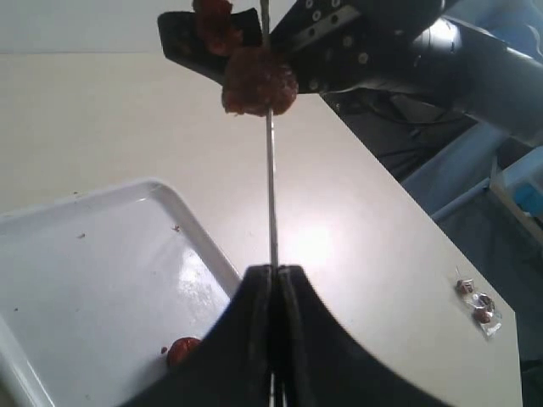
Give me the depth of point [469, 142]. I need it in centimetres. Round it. approximately 206 centimetres
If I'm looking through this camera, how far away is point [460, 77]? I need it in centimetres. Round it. approximately 28 centimetres
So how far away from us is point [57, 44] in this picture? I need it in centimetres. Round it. approximately 42 centimetres
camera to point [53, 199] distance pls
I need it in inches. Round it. approximately 12 inches
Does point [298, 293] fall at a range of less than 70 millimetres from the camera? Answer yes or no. no
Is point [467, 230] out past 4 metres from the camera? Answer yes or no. no
